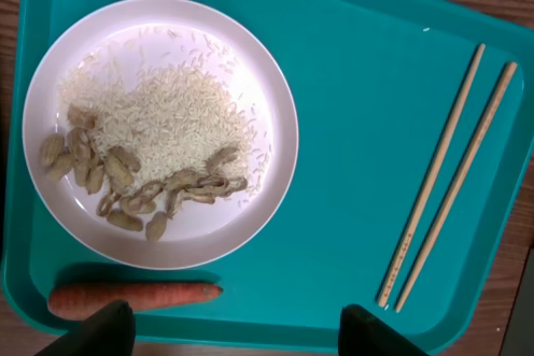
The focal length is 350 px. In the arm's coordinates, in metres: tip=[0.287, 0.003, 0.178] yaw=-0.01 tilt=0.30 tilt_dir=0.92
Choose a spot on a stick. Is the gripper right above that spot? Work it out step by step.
Stick: at (455, 113)
Going straight down, the gripper lands at: (194, 191)
Error right in the picture ≈ 0.222 m
Error up in the picture ≈ 0.058 m
Picture right, in the arm's axes = (cos(yaw), sin(yaw)) = (cos(-0.01), sin(-0.01)) = (1.000, -0.010)
Picture up, in the arm's axes = (-sin(yaw), cos(yaw)) = (0.010, 1.000)
Move = error right × picture right + error up × picture up = 0.222 × (1.000, -0.010) + 0.058 × (0.010, 1.000) = (0.223, 0.056) m
New position = tip + move = (0.287, 0.003) + (0.223, 0.056) = (0.510, 0.059) m
Length of the move = √(0.223² + 0.056²) = 0.230 m
Lined up (within 0.02 m)? 0.230 ≥ 0.02, so no
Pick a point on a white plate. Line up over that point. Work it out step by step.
White plate: at (164, 26)
Going straight down, the gripper lands at: (194, 191)
Error right in the picture ≈ -0.017 m
Error up in the picture ≈ 0.113 m
Picture right, in the arm's axes = (cos(yaw), sin(yaw)) = (cos(-0.01), sin(-0.01)) = (1.000, -0.010)
Picture up, in the arm's axes = (-sin(yaw), cos(yaw)) = (0.010, 1.000)
Move = error right × picture right + error up × picture up = -0.017 × (1.000, -0.010) + 0.113 × (0.010, 1.000) = (-0.016, 0.113) m
New position = tip + move = (0.287, 0.003) + (-0.016, 0.113) = (0.271, 0.116) m
Length of the move = √((-0.016)² + 0.113²) = 0.114 m
Already lined up (within 0.02 m)? 0.114 ≥ 0.02, so no
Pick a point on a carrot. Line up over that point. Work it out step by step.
Carrot: at (75, 300)
Going straight down, the gripper lands at: (194, 191)
Error right in the picture ≈ -0.088 m
Error up in the picture ≈ -0.078 m
Picture right, in the arm's axes = (cos(yaw), sin(yaw)) = (cos(-0.01), sin(-0.01)) = (1.000, -0.010)
Picture up, in the arm's axes = (-sin(yaw), cos(yaw)) = (0.010, 1.000)
Move = error right × picture right + error up × picture up = -0.088 × (1.000, -0.010) + (-0.078) × (0.010, 1.000) = (-0.089, -0.077) m
New position = tip + move = (0.287, 0.003) + (-0.089, -0.077) = (0.198, -0.074) m
Length of the move = √((-0.089)² + (-0.077)²) = 0.118 m
Already lined up (within 0.02 m)? 0.118 ≥ 0.02, so no
